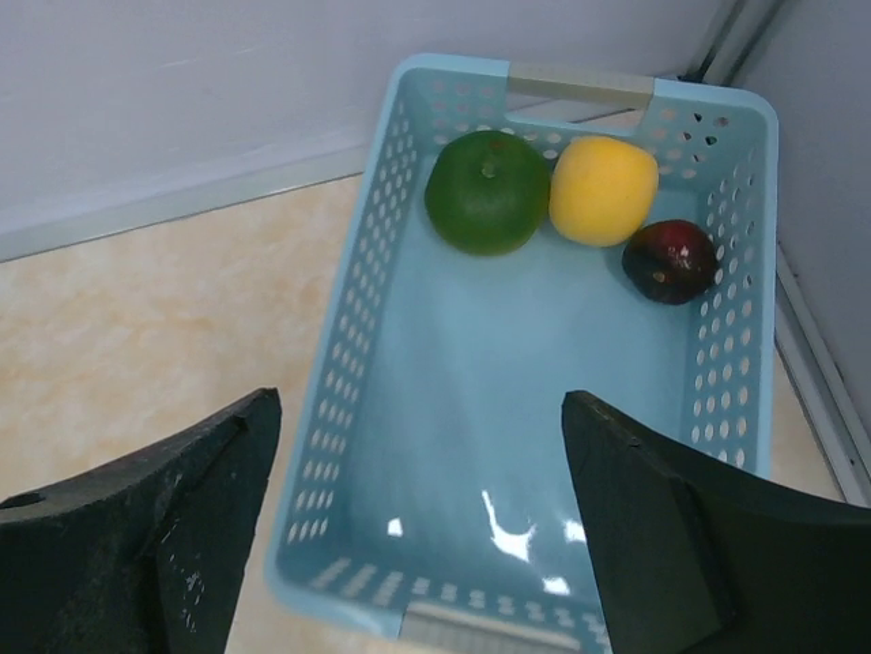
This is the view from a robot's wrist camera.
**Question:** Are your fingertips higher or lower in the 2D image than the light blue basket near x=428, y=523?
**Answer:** In the 2D image, the fingertips appear higher than the light blue basket near x=428, y=523.

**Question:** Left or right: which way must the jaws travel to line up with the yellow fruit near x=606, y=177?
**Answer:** From what I can see, right.

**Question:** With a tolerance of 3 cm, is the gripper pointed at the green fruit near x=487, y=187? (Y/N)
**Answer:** N

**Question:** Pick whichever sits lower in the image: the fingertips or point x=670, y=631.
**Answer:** Point x=670, y=631 is lower in the image.

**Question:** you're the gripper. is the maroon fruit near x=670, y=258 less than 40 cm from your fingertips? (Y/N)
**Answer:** Y

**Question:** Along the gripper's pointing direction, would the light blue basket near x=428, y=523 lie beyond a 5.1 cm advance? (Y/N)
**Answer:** N

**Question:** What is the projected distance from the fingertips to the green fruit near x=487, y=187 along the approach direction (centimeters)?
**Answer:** Roughly 18.0 cm.

